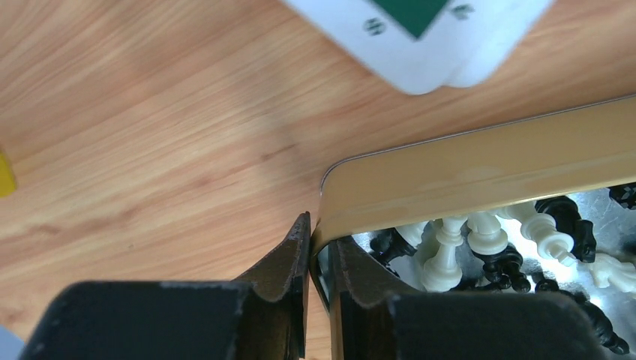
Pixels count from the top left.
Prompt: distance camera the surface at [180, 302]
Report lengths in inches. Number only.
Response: 1.3

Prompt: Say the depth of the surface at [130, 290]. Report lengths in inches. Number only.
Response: 1.3

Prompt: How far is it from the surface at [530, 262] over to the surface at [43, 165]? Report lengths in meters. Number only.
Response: 0.269

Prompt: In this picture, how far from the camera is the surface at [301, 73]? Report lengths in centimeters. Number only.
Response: 14.1

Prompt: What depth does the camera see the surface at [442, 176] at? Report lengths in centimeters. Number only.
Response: 12.0

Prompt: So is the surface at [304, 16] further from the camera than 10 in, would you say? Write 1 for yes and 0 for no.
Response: 0

